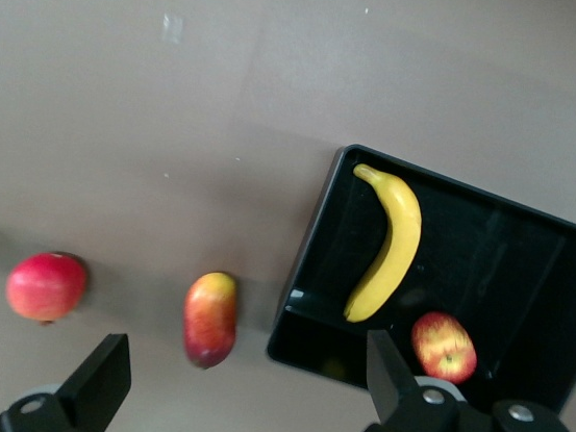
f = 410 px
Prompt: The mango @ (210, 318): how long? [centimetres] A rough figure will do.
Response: Somewhere around 11 cm.

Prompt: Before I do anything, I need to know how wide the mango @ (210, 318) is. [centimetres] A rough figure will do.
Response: Approximately 6 cm.

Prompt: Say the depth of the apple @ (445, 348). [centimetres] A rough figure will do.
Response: Somewhere near 45 cm.

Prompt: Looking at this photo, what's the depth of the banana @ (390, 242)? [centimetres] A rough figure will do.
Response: Depth: 46 cm.

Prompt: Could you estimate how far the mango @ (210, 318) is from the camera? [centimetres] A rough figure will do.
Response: It's about 47 cm away.

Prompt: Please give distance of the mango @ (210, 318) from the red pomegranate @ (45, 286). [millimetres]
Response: They're about 189 mm apart.

